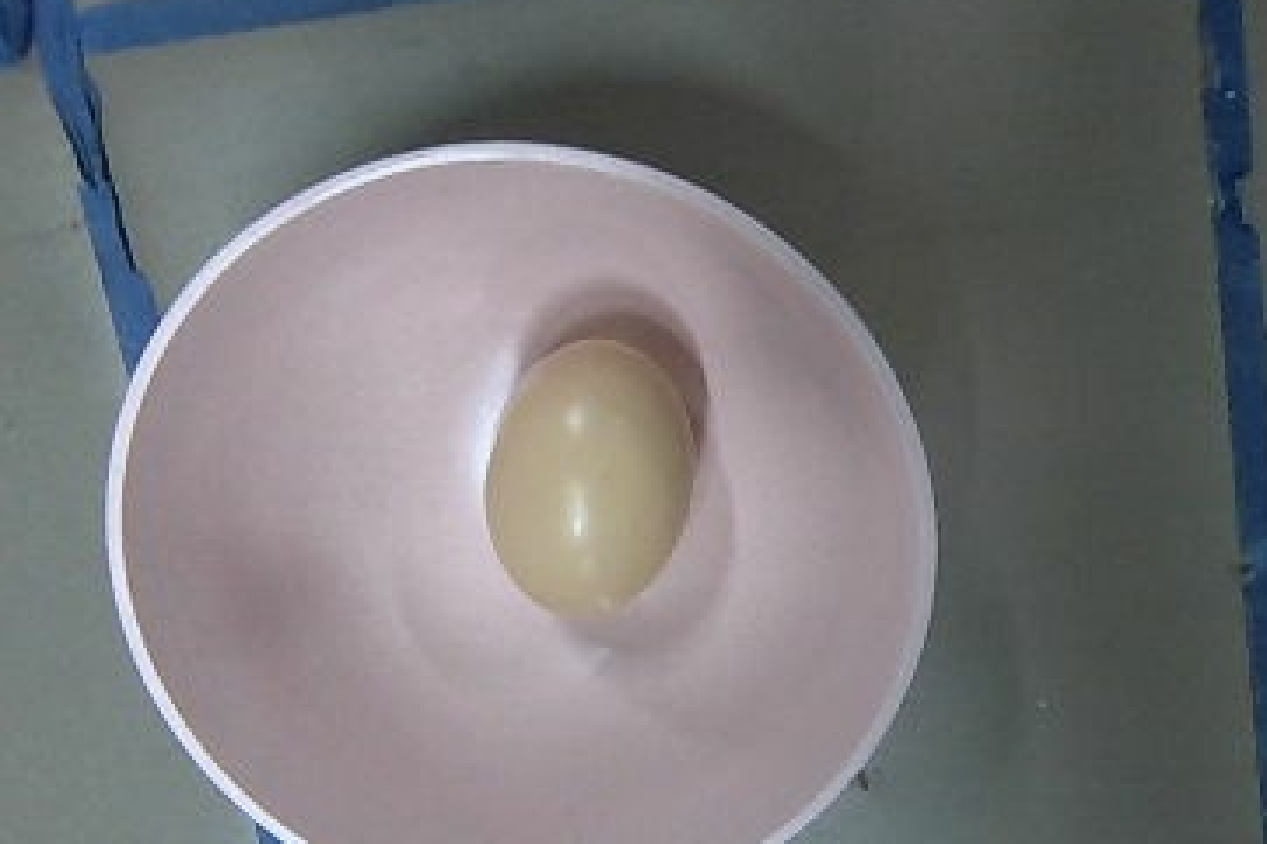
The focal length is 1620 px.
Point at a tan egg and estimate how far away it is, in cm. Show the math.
Location: (586, 492)
Edge pixels: (557, 609), (623, 348)
Apparent size = sqrt((623 - 557)^2 + (609 - 348)^2) = 269 px
Physical size: about 5.4 cm
Depth = focal length * physical size / apparent size = 1620 * 5.4 / 269 = 32.5 cm
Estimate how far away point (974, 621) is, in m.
0.354
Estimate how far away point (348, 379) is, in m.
0.312
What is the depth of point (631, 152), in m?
0.318
